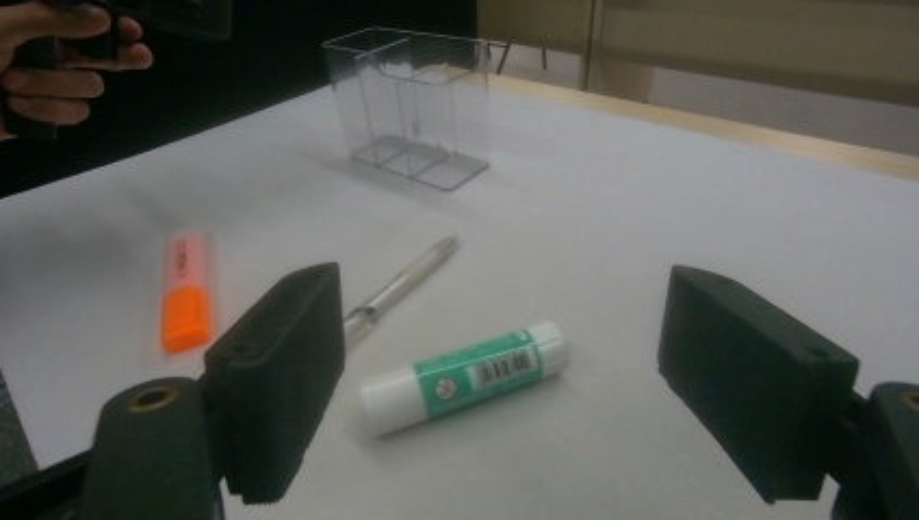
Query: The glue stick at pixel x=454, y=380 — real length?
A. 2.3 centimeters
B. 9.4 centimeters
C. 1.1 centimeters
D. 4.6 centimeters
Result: B.
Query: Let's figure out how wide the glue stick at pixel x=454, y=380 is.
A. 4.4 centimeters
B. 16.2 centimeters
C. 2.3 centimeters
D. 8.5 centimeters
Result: C.
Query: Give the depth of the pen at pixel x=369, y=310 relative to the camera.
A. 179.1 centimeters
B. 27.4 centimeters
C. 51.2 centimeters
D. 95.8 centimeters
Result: B.
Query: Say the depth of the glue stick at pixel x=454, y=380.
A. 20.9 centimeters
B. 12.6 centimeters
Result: A.
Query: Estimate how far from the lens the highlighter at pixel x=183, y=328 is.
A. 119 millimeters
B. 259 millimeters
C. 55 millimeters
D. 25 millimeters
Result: B.
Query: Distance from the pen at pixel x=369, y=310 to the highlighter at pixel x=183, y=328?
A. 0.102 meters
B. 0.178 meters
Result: A.
